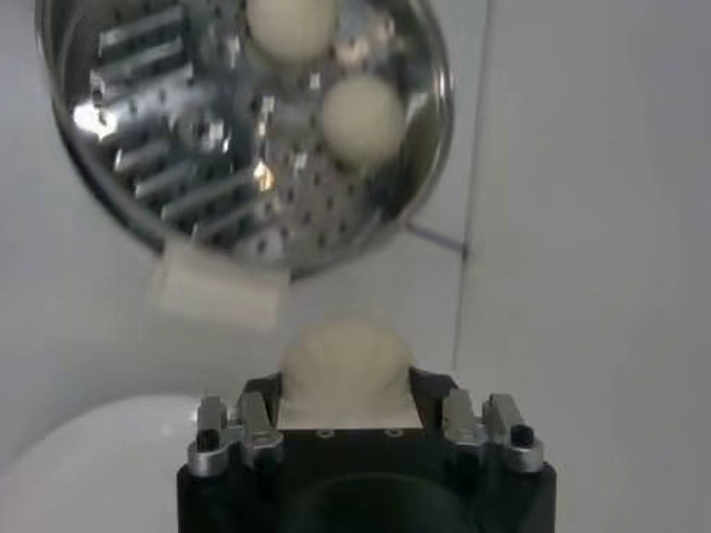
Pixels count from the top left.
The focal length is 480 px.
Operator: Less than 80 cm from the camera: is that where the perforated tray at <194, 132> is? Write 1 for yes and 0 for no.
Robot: 1
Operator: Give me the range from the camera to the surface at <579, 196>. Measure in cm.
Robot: Around 53.1 cm
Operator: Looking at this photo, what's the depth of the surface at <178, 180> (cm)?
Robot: Around 35.9 cm
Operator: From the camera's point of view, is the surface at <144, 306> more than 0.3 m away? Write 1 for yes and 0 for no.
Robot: 1
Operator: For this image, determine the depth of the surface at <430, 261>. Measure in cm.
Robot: Around 62.4 cm
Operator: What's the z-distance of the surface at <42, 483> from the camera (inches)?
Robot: Around 15.6 in
